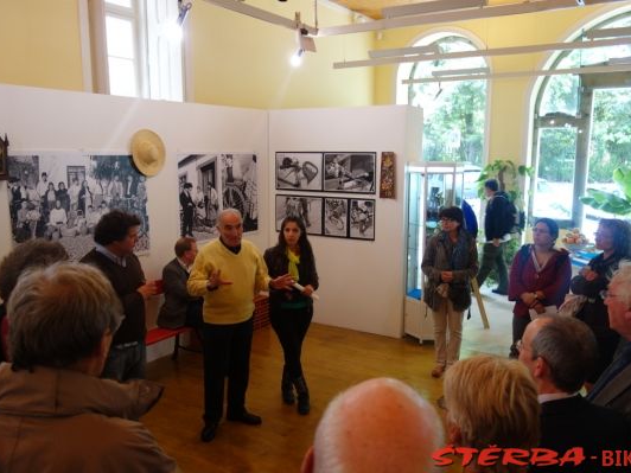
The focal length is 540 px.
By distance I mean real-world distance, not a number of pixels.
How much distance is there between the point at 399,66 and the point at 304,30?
17.8 feet

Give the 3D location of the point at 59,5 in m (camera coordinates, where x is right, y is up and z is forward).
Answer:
(-2.33, 2.11, 4.92)

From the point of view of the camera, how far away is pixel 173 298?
5.35m

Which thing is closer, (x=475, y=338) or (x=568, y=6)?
(x=568, y=6)

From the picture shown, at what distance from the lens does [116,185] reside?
5049 mm

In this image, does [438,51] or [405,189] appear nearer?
[405,189]

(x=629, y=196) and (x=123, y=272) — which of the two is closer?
(x=123, y=272)

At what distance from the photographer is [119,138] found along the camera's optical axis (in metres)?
5.08

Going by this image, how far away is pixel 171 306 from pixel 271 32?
4.37m

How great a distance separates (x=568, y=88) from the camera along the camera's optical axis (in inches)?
351

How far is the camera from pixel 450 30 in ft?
31.5

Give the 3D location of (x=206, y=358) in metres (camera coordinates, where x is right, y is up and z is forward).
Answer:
(-0.81, -0.91, 4.01)

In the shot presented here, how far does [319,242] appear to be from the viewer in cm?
691

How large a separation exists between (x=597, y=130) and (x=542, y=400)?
8340mm

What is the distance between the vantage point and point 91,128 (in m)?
4.83

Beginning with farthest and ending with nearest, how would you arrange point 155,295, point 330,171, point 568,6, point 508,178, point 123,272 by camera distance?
point 508,178 > point 330,171 > point 155,295 > point 568,6 > point 123,272

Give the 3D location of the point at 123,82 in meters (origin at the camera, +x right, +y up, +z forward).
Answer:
(-2.06, 1.66, 5.81)

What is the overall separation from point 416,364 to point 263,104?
14.1ft

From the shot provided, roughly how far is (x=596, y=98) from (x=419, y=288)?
5.02 metres

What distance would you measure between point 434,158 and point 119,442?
968 cm

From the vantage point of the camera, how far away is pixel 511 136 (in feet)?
30.0

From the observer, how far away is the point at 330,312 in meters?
6.96

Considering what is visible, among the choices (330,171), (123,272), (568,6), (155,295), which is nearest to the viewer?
(123,272)
